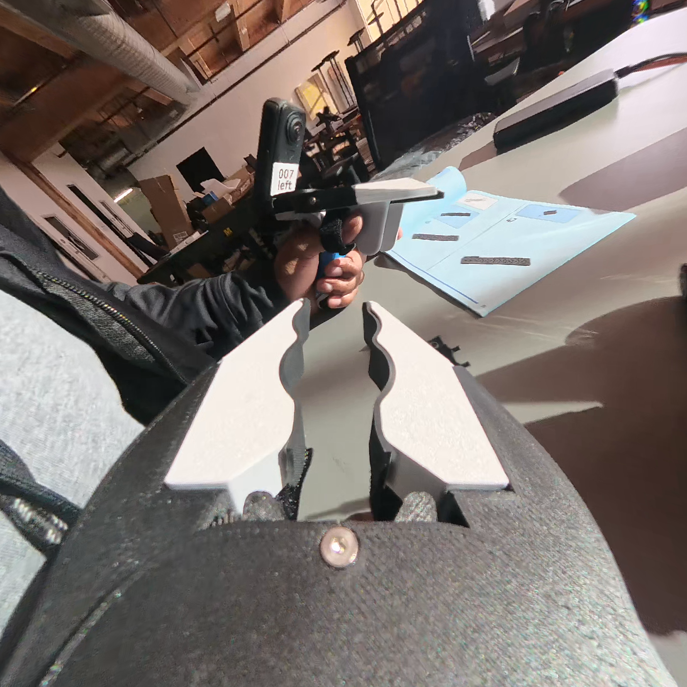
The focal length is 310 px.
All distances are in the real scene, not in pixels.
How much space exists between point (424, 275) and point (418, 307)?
0.047 m

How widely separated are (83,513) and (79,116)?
6292 millimetres

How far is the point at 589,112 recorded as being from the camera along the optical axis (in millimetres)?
361

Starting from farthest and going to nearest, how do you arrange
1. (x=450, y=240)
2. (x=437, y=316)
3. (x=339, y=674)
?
1. (x=450, y=240)
2. (x=437, y=316)
3. (x=339, y=674)

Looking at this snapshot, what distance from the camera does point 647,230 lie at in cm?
20.3

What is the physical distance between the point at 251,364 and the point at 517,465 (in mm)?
73

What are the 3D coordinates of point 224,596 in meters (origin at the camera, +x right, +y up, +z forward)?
(-0.017, -0.036, 0.046)

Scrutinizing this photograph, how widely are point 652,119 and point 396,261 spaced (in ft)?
0.873

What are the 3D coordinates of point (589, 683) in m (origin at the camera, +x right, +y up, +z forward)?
(0.031, -0.042, 0.041)

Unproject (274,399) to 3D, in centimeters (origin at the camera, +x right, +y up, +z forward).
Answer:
(-1.8, -1.5, 8.3)

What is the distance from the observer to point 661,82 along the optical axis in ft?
1.068

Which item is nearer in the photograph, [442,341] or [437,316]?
[442,341]

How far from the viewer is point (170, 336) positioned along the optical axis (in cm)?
28.9

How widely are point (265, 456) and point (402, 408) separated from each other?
3.6 cm

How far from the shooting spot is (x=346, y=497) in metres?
0.185

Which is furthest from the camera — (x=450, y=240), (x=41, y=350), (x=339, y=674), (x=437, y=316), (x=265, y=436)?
(x=450, y=240)

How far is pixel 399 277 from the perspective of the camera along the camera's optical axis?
1.075 ft

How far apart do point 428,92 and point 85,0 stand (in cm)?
289.8

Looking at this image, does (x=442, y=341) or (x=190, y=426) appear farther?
(x=442, y=341)

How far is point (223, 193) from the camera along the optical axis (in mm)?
2344

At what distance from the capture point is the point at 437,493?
6.6 cm

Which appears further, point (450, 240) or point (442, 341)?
point (450, 240)

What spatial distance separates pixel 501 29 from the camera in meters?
1.276
